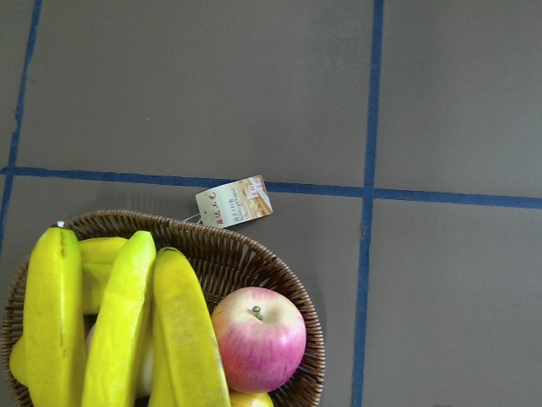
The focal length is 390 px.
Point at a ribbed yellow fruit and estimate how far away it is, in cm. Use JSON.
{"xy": [181, 311], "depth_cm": 29.5}
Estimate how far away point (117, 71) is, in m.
0.44
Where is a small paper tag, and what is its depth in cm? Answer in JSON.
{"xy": [235, 203], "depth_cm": 39.8}
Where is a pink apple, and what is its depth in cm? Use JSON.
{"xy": [260, 331], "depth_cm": 30.5}
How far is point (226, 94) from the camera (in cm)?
42.3
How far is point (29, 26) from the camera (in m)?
0.47
